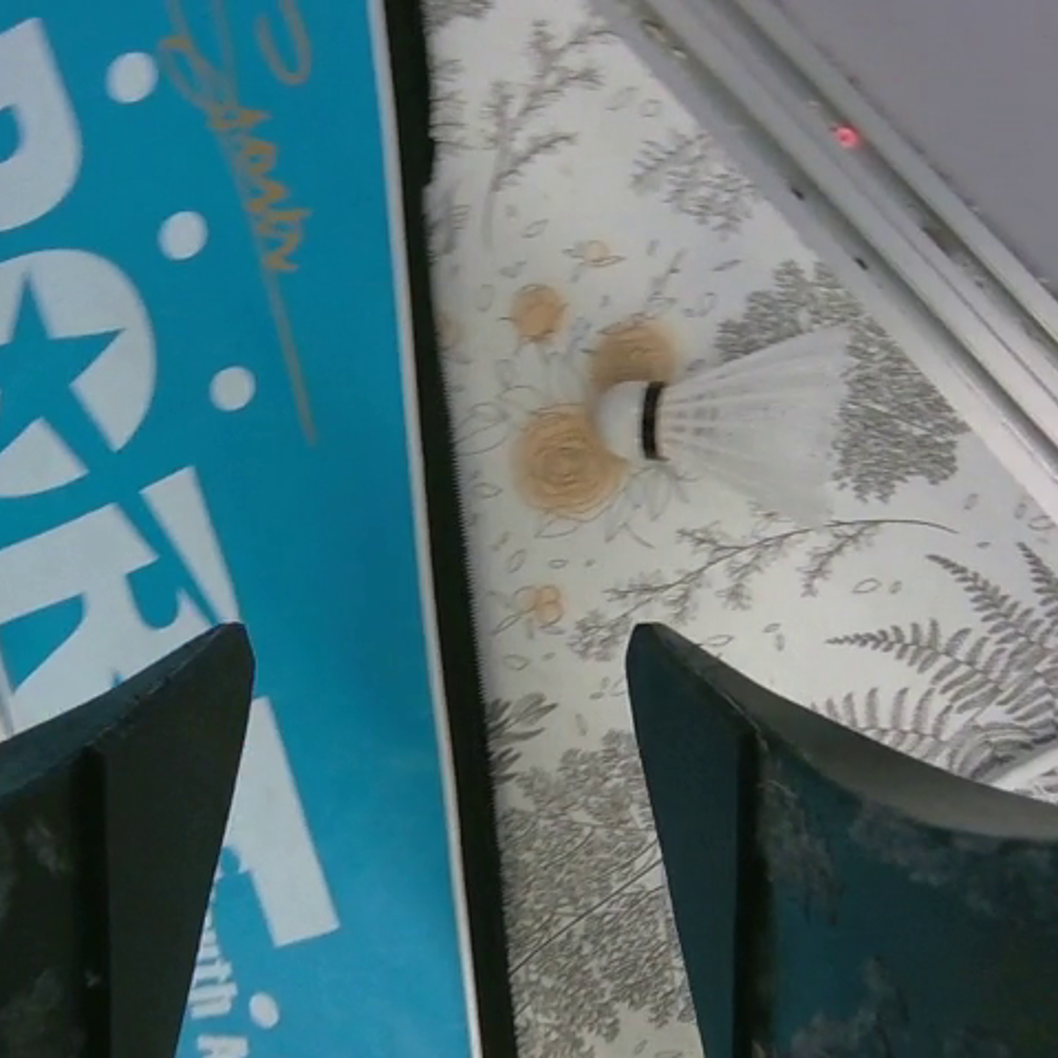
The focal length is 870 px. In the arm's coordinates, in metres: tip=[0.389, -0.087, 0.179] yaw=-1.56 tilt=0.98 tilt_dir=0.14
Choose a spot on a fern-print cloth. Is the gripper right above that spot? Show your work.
Fern-print cloth: at (935, 618)
Where the gripper would land: (532, 634)
Error right in the picture ≈ 0.135 m
Error up in the picture ≈ 0.004 m
Picture right, in the arm's axes = (cos(yaw), sin(yaw)) = (cos(-1.56), sin(-1.56)) = (0.011, -1.000)
Picture up, in the arm's axes = (-sin(yaw), cos(yaw)) = (1.000, 0.011)
Move = error right × picture right + error up × picture up = 0.135 × (0.011, -1.000) + 0.004 × (1.000, 0.011) = (0.005, -0.135) m
Goal = tip + move = (0.389, -0.087) + (0.005, -0.135) = (0.394, -0.222) m
Distance to move = √(0.005² + (-0.135)²) = 0.135 m
Lined up (within 0.02 m)? 0.135 ≥ 0.02, so no
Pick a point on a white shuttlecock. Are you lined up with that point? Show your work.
White shuttlecock: at (750, 419)
Where the gripper would land: (532, 634)
Error right in the picture ≈ 0.077 m
Error up in the picture ≈ 0.072 m
Picture right, in the arm's axes = (cos(yaw), sin(yaw)) = (cos(-1.56), sin(-1.56)) = (0.011, -1.000)
Picture up, in the arm's axes = (-sin(yaw), cos(yaw)) = (1.000, 0.011)
Move = error right × picture right + error up × picture up = 0.077 × (0.011, -1.000) + 0.072 × (1.000, 0.011) = (0.073, -0.076) m
Goal = tip + move = (0.389, -0.087) + (0.073, -0.076) = (0.462, -0.163) m
Distance to move = √(0.073² + (-0.076)²) = 0.105 m
Lined up (within 0.02 m)? 0.105 ≥ 0.02, so no
